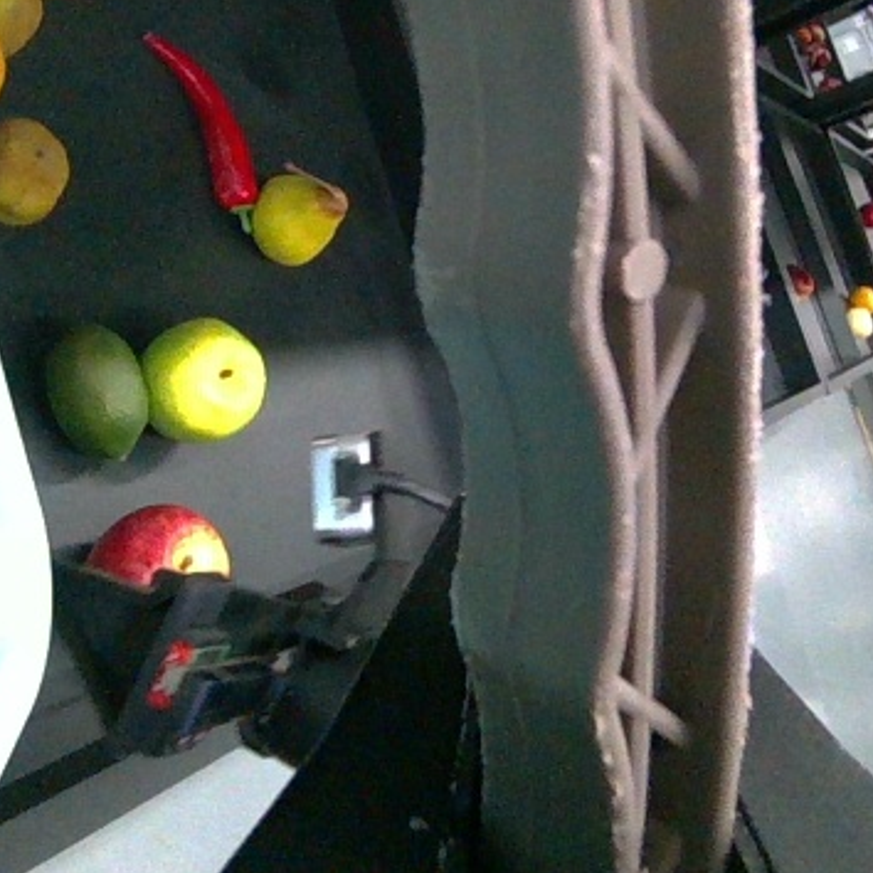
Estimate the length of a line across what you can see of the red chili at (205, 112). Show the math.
True span ≈ 13.0 cm
Edges: (175, 45), (248, 207)
Apparent span = √((248 - 175)² + (207 - 45)²) = 178 px
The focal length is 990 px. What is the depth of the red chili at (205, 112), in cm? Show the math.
Distance = focal length × true span / apparent span = 990 × 13.0 / 178 = 72.3 cm
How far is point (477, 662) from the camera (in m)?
0.063
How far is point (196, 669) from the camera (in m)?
0.312
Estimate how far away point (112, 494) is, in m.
0.561
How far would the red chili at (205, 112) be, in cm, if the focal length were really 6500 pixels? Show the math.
Distance = focal length × true span / apparent span = 6500 × 13.0 / 178 = 474.7 cm
